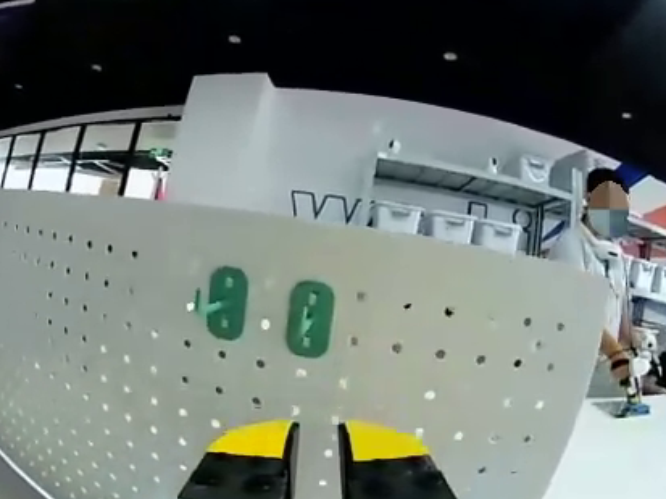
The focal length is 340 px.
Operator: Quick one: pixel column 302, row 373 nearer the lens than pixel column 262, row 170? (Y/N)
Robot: Y
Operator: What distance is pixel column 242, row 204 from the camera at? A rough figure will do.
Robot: 257 centimeters
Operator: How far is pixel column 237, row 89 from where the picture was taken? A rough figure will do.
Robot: 265 centimeters
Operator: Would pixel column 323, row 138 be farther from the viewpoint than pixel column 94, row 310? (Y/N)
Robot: Y
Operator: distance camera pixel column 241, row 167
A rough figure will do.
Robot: 259 centimeters
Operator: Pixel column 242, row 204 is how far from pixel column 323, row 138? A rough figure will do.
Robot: 86 centimeters
